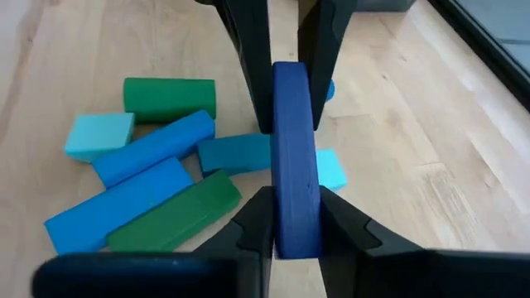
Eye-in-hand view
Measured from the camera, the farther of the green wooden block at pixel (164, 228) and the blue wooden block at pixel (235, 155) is the blue wooden block.
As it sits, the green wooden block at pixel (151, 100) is 1.1 inches tall.
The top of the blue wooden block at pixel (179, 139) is 0.9 inches above the tabletop.
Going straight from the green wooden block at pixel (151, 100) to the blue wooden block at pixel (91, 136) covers 1.7 inches.
